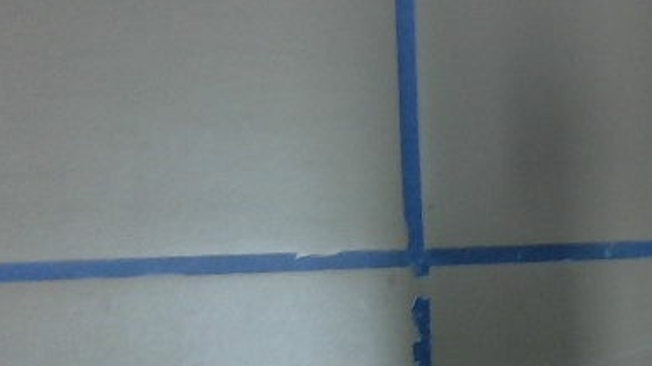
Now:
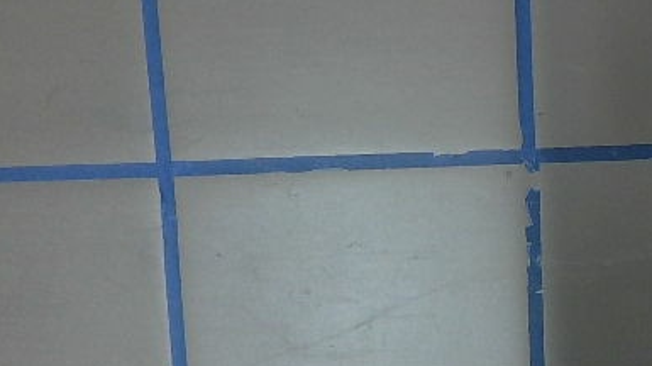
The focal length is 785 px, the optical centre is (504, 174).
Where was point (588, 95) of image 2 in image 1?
[488, 185]
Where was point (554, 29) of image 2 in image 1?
[447, 105]
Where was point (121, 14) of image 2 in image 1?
out of view
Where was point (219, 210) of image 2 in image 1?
[19, 326]
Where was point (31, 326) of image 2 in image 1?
out of view
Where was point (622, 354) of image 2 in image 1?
out of view
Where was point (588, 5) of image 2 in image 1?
[488, 78]
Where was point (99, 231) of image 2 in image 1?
out of view
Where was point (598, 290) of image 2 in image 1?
out of view
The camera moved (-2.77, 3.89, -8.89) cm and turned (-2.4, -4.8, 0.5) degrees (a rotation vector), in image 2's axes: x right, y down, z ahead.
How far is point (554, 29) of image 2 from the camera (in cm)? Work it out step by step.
In image 1: (447, 105)
Lens distortion: small
Without the rotation = (447, 105) rotated by (2.4, 4.8, -0.5) degrees = (512, 72)
Parallax in y = 72 - 29 = 43 px
Pixels from centre = 72 - 174 = -102 px
Depth = (focal length * move down - pixels from centre * move ahead) / parallax = (785 * 3.89 - (-102) * (-8.89)) / 43 = (3053.65 - 906.78) / 43 = 2146.87 / 43 = 49.9 cm
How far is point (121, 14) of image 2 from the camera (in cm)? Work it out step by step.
In image 1: out of view, so can't triangulate
Estimated depth: about 50.4 cm
